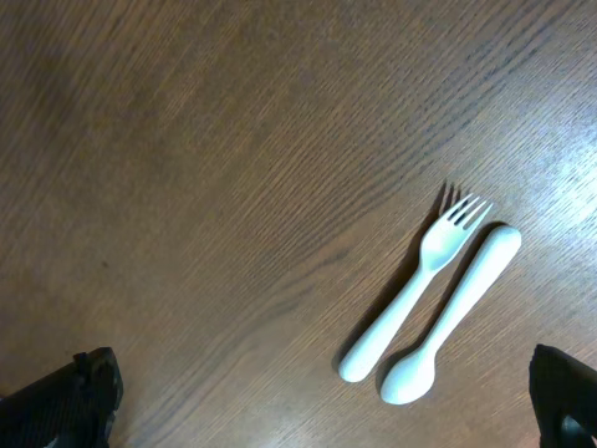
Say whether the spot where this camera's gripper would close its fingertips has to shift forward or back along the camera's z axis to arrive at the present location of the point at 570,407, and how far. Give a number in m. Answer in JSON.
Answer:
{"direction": "back", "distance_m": 0.017}

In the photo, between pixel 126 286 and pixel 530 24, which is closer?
pixel 530 24

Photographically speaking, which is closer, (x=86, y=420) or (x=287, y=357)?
(x=86, y=420)

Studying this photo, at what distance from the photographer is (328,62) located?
0.731 feet

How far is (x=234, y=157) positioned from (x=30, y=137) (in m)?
0.122

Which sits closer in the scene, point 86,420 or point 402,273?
point 86,420

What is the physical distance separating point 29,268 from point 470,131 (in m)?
0.298

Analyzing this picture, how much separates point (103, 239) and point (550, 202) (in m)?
0.286

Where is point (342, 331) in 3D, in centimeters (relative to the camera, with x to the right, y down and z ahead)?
(3.2, 7.6, 28.6)

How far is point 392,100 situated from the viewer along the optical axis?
0.749 ft

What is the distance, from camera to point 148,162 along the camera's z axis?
0.812ft

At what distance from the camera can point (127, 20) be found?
22.0cm

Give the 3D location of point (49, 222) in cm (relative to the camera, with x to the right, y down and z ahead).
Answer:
(-16.0, -0.1, 26.4)

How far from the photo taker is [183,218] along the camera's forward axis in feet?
0.852

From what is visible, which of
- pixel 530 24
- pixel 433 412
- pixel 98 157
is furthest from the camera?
pixel 433 412

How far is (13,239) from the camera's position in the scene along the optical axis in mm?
270

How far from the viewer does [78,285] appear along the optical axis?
0.920ft

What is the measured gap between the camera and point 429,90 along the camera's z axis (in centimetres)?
22.6

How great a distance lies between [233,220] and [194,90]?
0.081m

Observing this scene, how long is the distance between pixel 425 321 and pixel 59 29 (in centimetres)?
28.7

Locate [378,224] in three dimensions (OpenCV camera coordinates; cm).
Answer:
(5.1, 0.0, 25.6)

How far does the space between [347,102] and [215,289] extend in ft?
0.490

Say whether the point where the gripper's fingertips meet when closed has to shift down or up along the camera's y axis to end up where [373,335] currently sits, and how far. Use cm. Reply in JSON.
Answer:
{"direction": "down", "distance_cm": 4.2}

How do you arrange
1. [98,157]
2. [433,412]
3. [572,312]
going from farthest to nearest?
1. [433,412]
2. [572,312]
3. [98,157]

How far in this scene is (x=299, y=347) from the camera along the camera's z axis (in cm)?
29.2

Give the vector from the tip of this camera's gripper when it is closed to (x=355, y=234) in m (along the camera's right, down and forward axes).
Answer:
(0.033, -0.028, 0.164)

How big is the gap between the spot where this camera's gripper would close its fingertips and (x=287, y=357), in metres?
0.211
